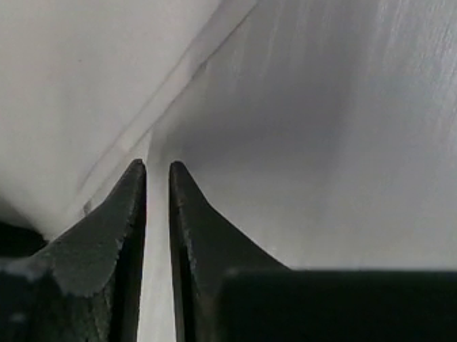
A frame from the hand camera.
How far left/right must the TCP travel to sit in line with the napkin located at <29, 14> (cm)?
Answer: left by 3.7 centimetres
